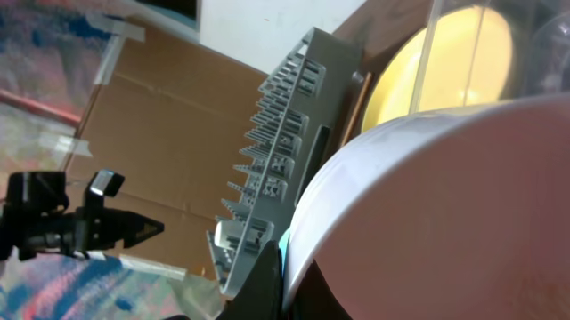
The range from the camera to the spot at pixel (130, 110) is 100.2 cm.
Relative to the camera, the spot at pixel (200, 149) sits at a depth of 106.6 cm.
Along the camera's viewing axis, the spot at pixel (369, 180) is 6.8 cm out.
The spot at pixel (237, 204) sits 84.8 cm from the camera.
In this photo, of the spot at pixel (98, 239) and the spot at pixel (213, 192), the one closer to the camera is the spot at pixel (98, 239).
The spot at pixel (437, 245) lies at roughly 12.6 cm from the camera.
